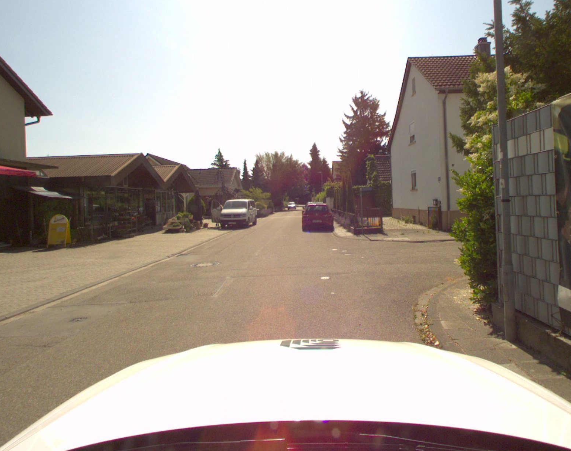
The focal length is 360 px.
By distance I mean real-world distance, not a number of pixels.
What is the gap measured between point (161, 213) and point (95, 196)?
188 inches

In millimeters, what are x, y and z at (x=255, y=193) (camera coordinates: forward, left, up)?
(52178, 4205, 4693)

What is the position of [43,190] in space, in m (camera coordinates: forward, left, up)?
(17.60, 11.41, 1.66)

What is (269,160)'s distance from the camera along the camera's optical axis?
68.4 m

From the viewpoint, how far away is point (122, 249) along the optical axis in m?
14.7

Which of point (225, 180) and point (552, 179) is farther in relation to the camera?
point (225, 180)

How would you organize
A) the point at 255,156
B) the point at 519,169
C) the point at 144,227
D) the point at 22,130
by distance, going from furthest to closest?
the point at 255,156 → the point at 144,227 → the point at 22,130 → the point at 519,169

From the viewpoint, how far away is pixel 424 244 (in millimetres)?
11933

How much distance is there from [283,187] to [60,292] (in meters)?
62.7

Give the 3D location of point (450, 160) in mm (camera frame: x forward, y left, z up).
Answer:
(15981, -7641, 2961)

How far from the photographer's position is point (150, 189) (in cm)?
2586

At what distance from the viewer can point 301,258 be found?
10089mm

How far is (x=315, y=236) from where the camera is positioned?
16.5 meters

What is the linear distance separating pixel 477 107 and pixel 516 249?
3.11 metres

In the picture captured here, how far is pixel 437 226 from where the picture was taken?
55.2 feet

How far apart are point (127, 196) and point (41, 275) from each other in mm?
15235

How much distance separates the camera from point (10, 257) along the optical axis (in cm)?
1325

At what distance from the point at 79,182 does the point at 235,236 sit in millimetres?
8170

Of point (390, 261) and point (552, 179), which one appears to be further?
point (390, 261)

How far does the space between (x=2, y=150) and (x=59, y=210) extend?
10.8ft

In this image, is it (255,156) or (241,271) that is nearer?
(241,271)

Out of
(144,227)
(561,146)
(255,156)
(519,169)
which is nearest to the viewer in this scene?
(561,146)

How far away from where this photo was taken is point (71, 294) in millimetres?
7255
